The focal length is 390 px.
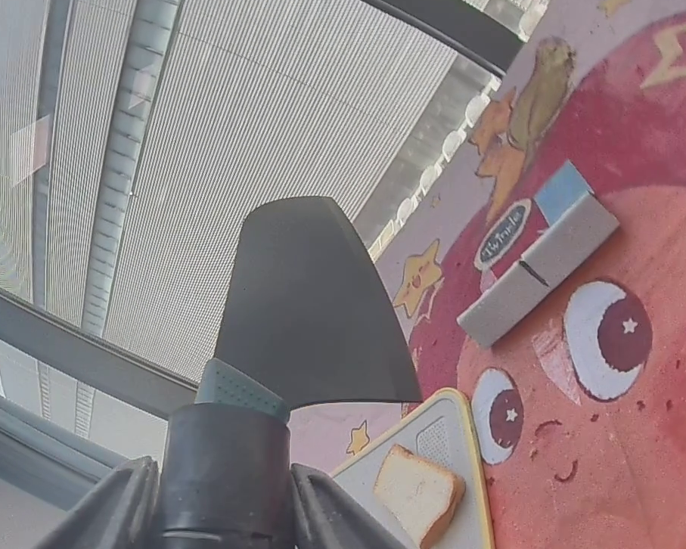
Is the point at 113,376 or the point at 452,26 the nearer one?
the point at 452,26

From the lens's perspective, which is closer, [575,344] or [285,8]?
[575,344]

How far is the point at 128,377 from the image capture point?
1347mm

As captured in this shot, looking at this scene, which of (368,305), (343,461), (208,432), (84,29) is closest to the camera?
(208,432)

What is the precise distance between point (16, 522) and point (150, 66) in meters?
3.62

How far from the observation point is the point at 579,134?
267mm

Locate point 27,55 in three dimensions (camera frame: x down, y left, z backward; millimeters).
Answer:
(-593, 782, -720)

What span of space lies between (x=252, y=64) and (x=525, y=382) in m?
0.82

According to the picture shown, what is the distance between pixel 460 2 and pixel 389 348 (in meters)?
0.66

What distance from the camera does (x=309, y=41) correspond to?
760mm

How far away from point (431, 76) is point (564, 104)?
0.58m

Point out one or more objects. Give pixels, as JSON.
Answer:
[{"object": "blade", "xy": [308, 305]}]

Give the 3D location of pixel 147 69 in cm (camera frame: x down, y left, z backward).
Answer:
(-49.3, 43.5, -77.9)

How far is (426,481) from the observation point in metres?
0.24

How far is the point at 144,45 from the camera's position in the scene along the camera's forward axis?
2.443ft

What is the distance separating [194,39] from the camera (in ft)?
2.44

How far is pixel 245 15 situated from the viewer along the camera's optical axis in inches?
28.36

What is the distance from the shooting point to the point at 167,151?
0.91 m
